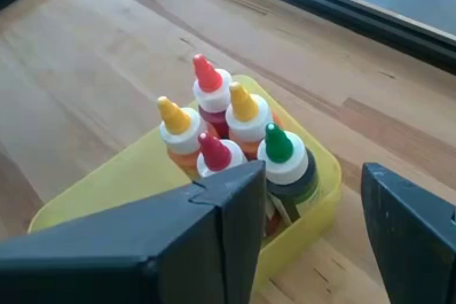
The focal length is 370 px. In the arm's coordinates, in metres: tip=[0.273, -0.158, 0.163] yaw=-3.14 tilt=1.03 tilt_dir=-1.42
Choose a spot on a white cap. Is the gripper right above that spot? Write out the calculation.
White cap: at (182, 145)
Where the gripper would land: (361, 299)
Gap right in the picture ≈ -0.093 m
Gap up in the picture ≈ 0.072 m
Picture right, in the arm's axes = (cos(yaw), sin(yaw)) = (cos(-3.14), sin(-3.14)) = (-1.000, -0.002)
Picture up, in the arm's axes = (-sin(yaw), cos(yaw)) = (0.002, -1.000)
Move = gap right × picture right + gap up × picture up = -0.093 × (-1.000, -0.002) + 0.072 × (0.002, -1.000) = (0.093, -0.072) m
Target = tip + move = (0.273, -0.158) + (0.093, -0.072) = (0.366, -0.230) m
Distance to move = √(0.093² + (-0.072)²) = 0.118 m
Lined up (within 0.02 m)? 0.118 ≥ 0.02, so no
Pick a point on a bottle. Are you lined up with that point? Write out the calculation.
Bottle: at (292, 186)
Where the gripper would land: (361, 299)
Gap right in the picture ≈ -0.028 m
Gap up in the picture ≈ 0.047 m
Picture right, in the arm's axes = (cos(yaw), sin(yaw)) = (cos(-3.14), sin(-3.14)) = (-1.000, -0.002)
Picture up, in the arm's axes = (-sin(yaw), cos(yaw)) = (0.002, -1.000)
Move = gap right × picture right + gap up × picture up = -0.028 × (-1.000, -0.002) + 0.047 × (0.002, -1.000) = (0.028, -0.047) m
Target = tip + move = (0.273, -0.158) + (0.028, -0.047) = (0.301, -0.205) m
Distance to move = √(0.028² + (-0.047)²) = 0.055 m
Lined up (within 0.02 m)? 0.055 ≥ 0.02, so no
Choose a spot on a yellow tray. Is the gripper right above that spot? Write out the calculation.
Yellow tray: at (140, 173)
Where the gripper would land: (361, 299)
Gap right in the picture ≈ -0.174 m
Gap up in the picture ≈ 0.100 m
Picture right, in the arm's axes = (cos(yaw), sin(yaw)) = (cos(-3.14), sin(-3.14)) = (-1.000, -0.002)
Picture up, in the arm's axes = (-sin(yaw), cos(yaw)) = (0.002, -1.000)
Move = gap right × picture right + gap up × picture up = -0.174 × (-1.000, -0.002) + 0.100 × (0.002, -1.000) = (0.174, -0.100) m
Target = tip + move = (0.273, -0.158) + (0.174, -0.100) = (0.447, -0.258) m
Distance to move = √(0.174² + (-0.100)²) = 0.201 m
Lined up (within 0.02 m)? 0.201 ≥ 0.02, so no
